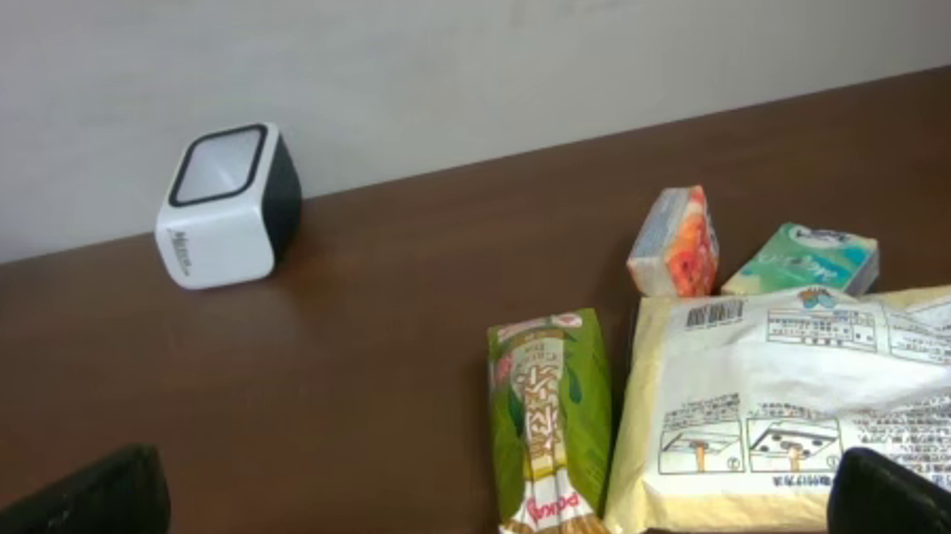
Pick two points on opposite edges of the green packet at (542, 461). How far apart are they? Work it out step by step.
Real size ≈ 4.7 cm
Edges: (494, 467), (610, 454)
Size in the image = √((610 − 494)² + (467 − 454)²) = 117 px
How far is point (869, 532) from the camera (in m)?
0.085
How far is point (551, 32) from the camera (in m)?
0.582
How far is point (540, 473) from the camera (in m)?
0.247
